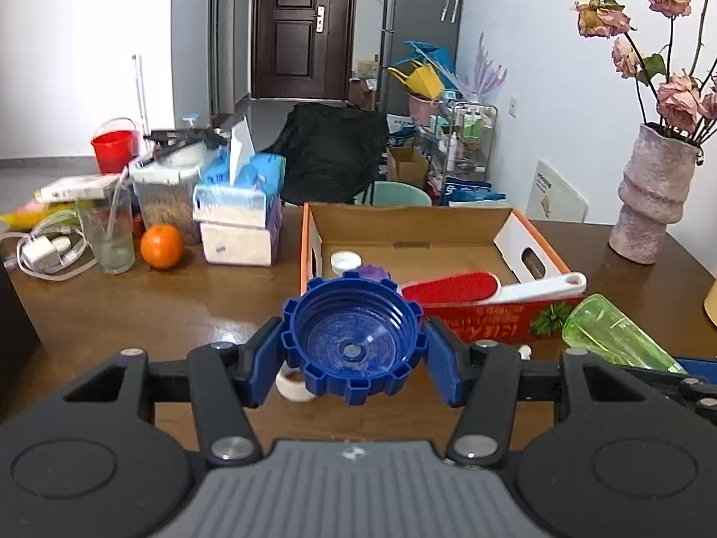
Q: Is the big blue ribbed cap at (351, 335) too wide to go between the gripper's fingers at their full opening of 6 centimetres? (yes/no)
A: No.
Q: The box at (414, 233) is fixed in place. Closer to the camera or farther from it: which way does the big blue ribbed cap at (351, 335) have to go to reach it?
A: Farther.
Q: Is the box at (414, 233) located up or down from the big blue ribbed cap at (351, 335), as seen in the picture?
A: Up.
